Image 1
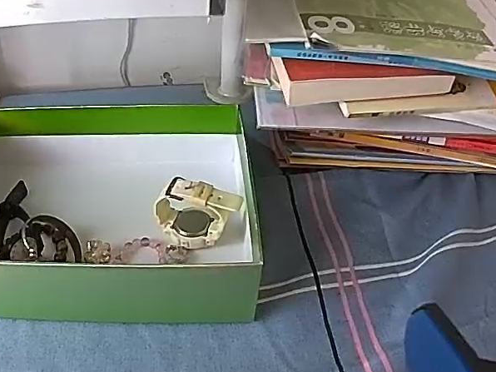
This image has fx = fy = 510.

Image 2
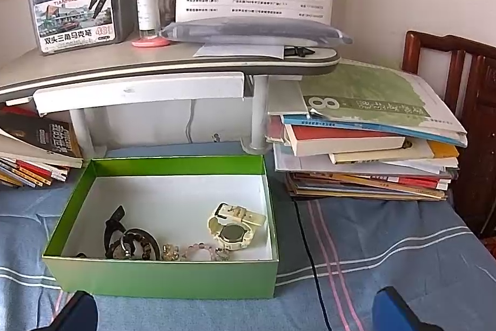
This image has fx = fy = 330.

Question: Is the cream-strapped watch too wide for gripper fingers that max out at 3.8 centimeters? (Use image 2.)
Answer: Yes.

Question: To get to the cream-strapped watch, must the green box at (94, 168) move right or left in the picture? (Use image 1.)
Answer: Right.

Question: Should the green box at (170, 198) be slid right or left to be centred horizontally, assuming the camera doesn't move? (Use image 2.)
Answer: Right.

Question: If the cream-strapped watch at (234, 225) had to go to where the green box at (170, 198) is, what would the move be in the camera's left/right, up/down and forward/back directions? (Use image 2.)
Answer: 10.2 centimeters to the left, 3.6 centimeters up, 6.3 centimeters forward.

